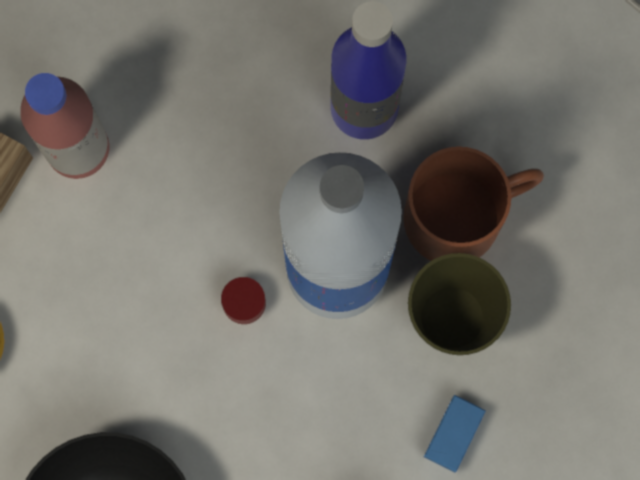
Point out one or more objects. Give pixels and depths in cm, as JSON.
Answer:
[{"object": "cylinder", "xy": [243, 300], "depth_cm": 136.3}, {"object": "mug", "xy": [461, 202], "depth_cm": 139.9}]

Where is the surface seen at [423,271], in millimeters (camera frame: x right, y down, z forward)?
(84, 26, 1311)

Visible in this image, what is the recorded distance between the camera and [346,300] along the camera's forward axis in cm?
128.7

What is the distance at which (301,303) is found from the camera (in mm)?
1381

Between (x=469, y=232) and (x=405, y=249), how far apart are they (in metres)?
0.06

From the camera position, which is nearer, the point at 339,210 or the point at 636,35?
the point at 339,210

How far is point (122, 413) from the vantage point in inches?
53.84

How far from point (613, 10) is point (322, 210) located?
0.46 metres

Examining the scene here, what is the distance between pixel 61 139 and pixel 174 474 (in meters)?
0.29

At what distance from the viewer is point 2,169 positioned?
1365mm

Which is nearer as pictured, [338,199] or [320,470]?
[338,199]

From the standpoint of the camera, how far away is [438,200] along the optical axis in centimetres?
139.9

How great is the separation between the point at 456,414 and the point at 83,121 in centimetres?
39.1

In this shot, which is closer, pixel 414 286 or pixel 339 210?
pixel 339 210

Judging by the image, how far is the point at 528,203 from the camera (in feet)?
4.60

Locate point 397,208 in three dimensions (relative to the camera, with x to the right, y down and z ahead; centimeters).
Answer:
(5.6, -2.3, 115.8)

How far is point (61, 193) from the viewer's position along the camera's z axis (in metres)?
1.41

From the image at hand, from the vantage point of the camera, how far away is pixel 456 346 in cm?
137.4
